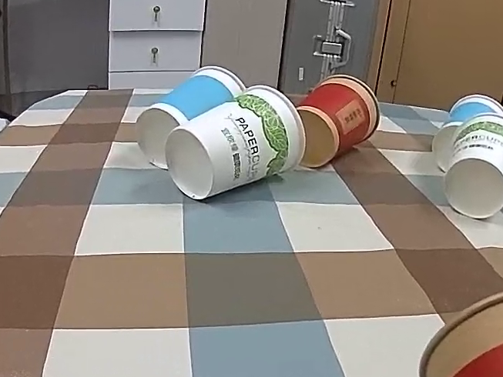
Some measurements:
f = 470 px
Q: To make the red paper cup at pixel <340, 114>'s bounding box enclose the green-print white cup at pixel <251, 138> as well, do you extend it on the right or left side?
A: left
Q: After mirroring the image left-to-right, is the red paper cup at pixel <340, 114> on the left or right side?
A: left
